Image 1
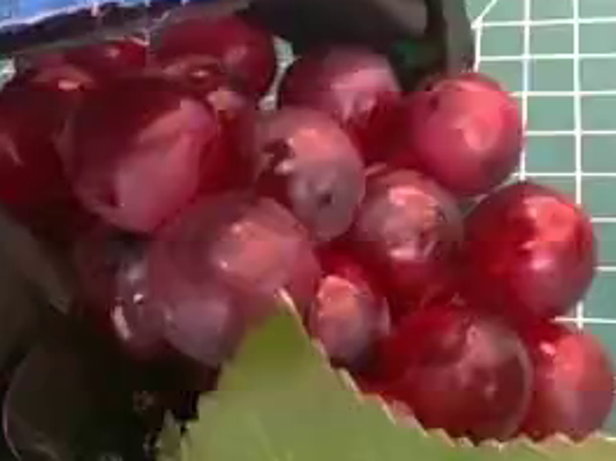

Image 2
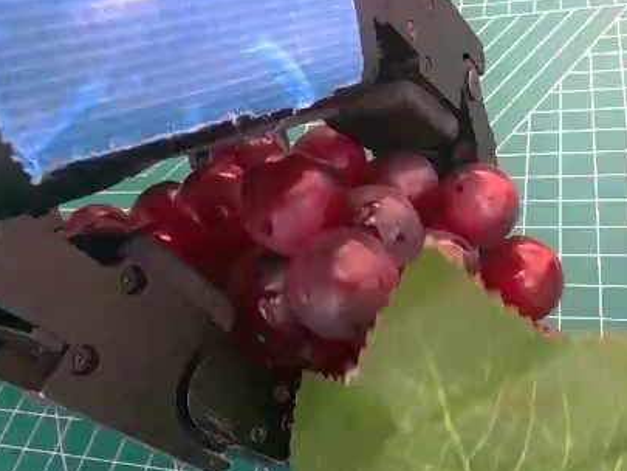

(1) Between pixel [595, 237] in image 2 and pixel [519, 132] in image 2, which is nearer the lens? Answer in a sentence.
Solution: Depth-wise, of pixel [519, 132] in image 2 and pixel [595, 237] in image 2, the nearer is pixel [595, 237] in image 2.
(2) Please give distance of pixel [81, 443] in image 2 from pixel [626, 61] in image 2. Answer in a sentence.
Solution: Measured point to point, pixel [81, 443] in image 2 and pixel [626, 61] in image 2 are 200 mm apart.
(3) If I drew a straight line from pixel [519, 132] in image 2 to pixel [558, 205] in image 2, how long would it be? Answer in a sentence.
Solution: The estimated distance from pixel [558, 205] in image 2 to pixel [519, 132] in image 2 is 33 mm.
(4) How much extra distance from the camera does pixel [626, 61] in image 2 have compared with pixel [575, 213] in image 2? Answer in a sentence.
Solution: Pixel [626, 61] in image 2 is farther from the camera than pixel [575, 213] in image 2 by 36 mm.
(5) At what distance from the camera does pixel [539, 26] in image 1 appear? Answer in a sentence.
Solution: In camera coordinates, pixel [539, 26] in image 1 has a depth of 188 mm.
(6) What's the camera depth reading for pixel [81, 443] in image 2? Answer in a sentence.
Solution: The distance between the lens and pixel [81, 443] in image 2 is 157 mm.
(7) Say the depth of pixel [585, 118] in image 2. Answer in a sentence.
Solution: The estimated depth of pixel [585, 118] in image 2 from the camera is 181 mm.
